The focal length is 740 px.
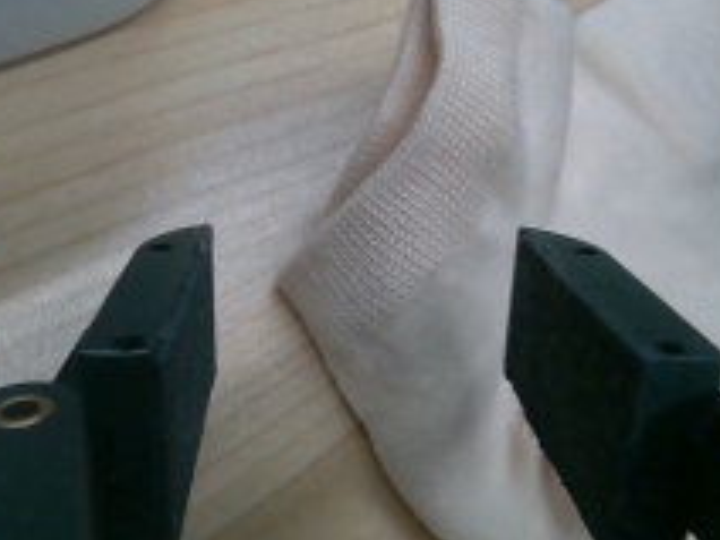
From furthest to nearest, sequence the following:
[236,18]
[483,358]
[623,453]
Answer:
[236,18]
[483,358]
[623,453]

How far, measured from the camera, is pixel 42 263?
0.119m

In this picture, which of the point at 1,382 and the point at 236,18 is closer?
the point at 1,382

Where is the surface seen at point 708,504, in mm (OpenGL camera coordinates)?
(32, -22, -72)

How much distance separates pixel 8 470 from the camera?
2.22 inches

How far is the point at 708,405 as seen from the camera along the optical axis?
0.072 m

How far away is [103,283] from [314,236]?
36 millimetres

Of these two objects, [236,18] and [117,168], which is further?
[236,18]

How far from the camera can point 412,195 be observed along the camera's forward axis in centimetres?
11.8

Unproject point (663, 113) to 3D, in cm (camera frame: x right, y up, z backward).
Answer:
(6.8, 3.5, -17.2)

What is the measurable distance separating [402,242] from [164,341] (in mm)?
56

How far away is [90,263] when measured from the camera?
0.121 metres

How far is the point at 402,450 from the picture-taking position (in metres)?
0.120

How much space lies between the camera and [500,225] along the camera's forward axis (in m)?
0.108

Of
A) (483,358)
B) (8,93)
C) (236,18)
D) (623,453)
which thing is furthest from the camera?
(236,18)

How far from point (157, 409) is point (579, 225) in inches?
4.03

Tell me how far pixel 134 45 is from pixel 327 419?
8.3cm

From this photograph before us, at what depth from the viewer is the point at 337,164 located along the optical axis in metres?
0.146

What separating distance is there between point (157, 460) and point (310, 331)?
60mm

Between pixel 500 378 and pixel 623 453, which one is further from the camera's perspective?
pixel 500 378

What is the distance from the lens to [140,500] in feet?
0.233

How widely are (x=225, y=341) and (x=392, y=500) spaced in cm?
3.7

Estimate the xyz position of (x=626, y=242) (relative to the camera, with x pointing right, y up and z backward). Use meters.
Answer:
(0.053, 0.006, -0.152)
